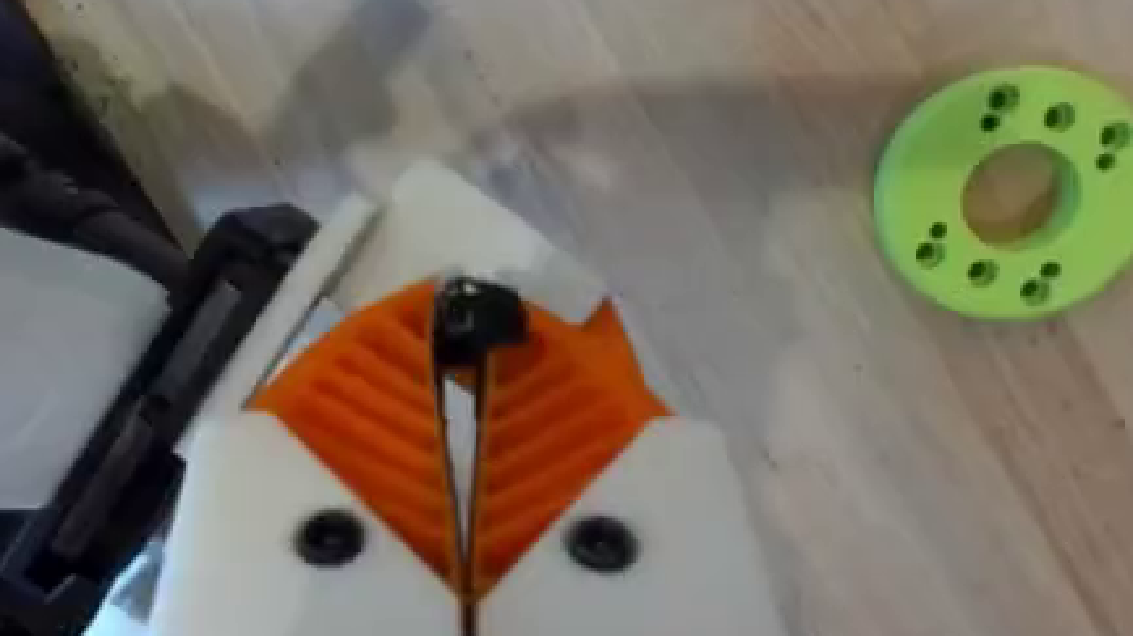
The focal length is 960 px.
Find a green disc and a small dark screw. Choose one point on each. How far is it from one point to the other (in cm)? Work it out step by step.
Green disc: at (1047, 108), depth ≈ 32.3 cm
Small dark screw: at (333, 532), depth ≈ 14.1 cm
Difference in the image plane ≈ 24.2 cm
Depth difference = 32.3 - 14.1 = 18.2 cm
Distance = sqrt(difference in the image plane^2 + depth difference^2) = sqrt(24.2^2 + 18.2^2) = 30.3 cm
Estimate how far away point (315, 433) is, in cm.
16.1
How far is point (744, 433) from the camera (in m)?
0.377
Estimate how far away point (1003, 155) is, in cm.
34.1
